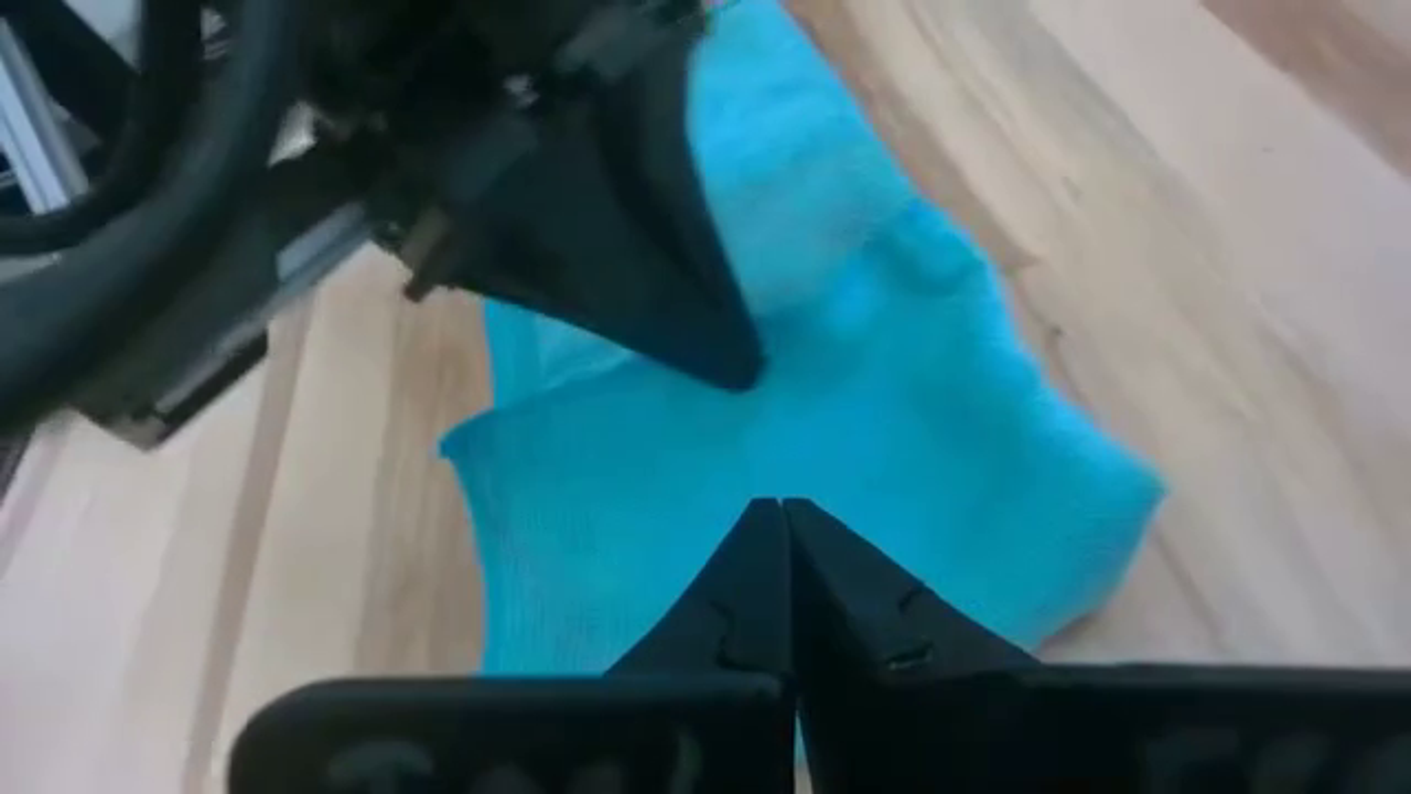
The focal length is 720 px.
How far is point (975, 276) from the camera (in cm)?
18.5
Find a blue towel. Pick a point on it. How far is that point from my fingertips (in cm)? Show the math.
Where the fingertips would meet: at (776, 523), depth ≈ 10.9 cm
Blue towel: at (905, 422), depth ≈ 17.8 cm
Forward = object depth - fingertip depth = 17.8 - 10.9 = 6.9 cm
Right of the fingertips ≈ 3.9 cm
Down from the fingertips ≈ -1.3 cm
Total distance = sqrt(forward^2 + right^2 + down^2) = sqrt(6.9^2 + 3.9^2 + (-1.3)^2) = 8.0 cm
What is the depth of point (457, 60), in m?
0.120
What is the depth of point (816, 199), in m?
0.231
